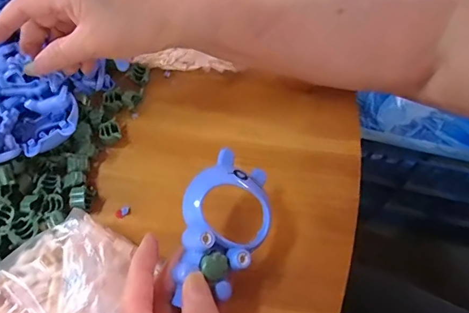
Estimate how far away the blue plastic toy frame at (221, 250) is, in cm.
26.0
